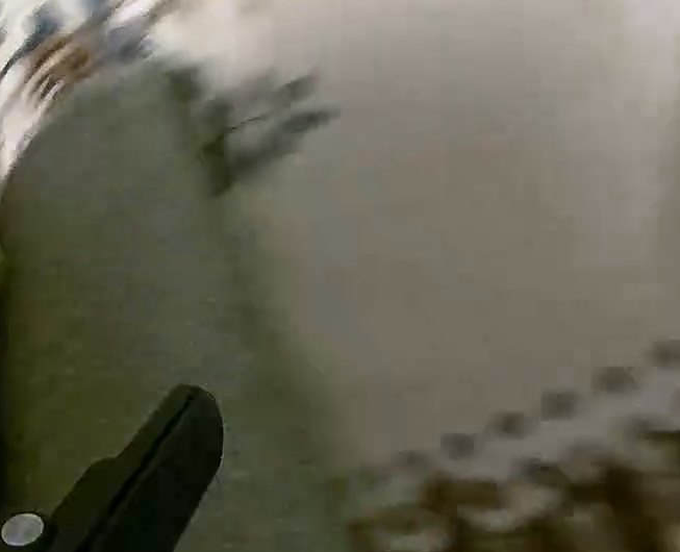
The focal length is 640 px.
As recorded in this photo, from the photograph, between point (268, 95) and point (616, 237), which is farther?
point (268, 95)

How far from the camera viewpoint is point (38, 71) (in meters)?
0.423

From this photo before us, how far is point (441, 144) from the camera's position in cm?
23.8

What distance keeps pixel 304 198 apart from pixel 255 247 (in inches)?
1.26

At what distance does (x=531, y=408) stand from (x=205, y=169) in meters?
0.182

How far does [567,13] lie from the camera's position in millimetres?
213

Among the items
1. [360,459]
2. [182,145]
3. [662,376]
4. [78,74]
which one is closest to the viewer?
[662,376]

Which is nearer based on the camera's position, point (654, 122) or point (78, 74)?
point (654, 122)

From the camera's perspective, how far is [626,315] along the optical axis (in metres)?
0.195

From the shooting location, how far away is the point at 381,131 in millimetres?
253

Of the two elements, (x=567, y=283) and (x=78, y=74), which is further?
(x=78, y=74)

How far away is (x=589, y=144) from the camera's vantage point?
0.206 metres

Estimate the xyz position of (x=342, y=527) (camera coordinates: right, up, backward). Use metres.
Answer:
(-0.003, -0.102, -0.248)

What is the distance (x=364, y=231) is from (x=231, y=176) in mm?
79

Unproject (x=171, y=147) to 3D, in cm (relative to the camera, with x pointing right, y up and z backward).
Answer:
(-8.3, 5.9, -29.6)

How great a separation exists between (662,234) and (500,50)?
94 mm

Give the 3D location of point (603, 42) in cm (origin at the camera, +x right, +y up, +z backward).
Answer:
(9.3, 8.4, -20.5)

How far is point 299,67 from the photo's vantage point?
27.9 cm

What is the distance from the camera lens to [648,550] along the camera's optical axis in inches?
7.26

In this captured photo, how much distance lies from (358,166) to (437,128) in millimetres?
37

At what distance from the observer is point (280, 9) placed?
0.289 meters

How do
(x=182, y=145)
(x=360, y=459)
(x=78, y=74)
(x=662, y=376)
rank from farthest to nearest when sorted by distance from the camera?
1. (x=78, y=74)
2. (x=182, y=145)
3. (x=360, y=459)
4. (x=662, y=376)
